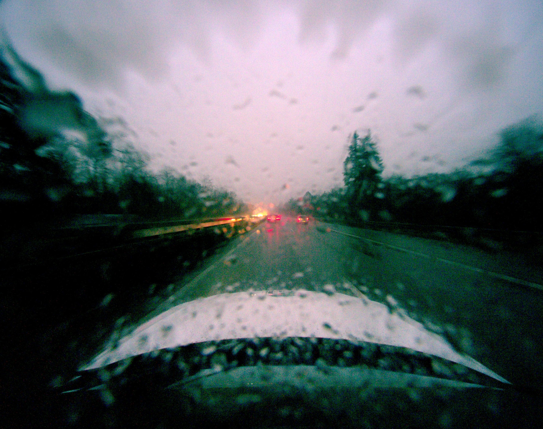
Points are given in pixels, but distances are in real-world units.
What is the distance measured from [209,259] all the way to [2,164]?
35.4 meters

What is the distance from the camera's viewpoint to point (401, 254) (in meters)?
7.56

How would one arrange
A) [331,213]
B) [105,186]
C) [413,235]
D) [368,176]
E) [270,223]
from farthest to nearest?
[368,176]
[105,186]
[331,213]
[270,223]
[413,235]

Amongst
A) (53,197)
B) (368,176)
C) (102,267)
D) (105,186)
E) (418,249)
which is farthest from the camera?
(368,176)

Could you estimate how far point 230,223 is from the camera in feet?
59.6

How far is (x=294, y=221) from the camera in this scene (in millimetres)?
29761

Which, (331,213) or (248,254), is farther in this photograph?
(331,213)

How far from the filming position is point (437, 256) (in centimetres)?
686

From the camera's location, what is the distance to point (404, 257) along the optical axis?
6928mm

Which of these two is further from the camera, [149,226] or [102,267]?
[149,226]

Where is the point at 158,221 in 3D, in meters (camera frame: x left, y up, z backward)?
(4.15, -0.30, -7.24)

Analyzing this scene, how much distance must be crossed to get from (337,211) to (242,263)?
94.8 ft

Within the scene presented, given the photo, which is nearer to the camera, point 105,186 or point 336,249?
point 336,249

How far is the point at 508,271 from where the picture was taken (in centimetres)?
510

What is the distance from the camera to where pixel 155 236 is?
7.75 m

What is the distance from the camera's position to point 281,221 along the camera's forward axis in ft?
90.5

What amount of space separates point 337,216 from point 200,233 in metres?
27.1

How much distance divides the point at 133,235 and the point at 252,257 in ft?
12.2

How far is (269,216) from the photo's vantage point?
27566 mm

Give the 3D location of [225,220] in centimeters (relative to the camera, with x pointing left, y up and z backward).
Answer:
(412, -61, -1669)

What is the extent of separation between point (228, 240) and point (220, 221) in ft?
13.9

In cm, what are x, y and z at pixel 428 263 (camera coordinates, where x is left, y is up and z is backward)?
(-459, -148, -606)

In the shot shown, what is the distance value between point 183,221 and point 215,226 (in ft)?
17.9
